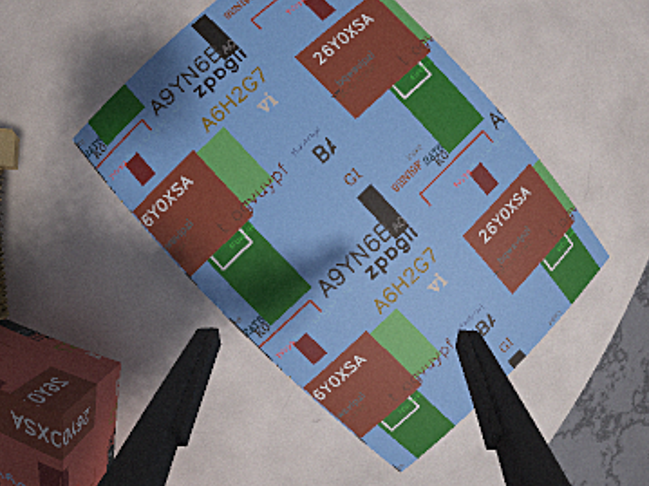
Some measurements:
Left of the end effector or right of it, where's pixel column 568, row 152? right
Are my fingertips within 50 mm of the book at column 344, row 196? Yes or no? no
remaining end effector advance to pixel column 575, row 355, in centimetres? ~6.7 cm
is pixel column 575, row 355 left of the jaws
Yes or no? no
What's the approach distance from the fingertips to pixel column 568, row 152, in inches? ~4.2 in
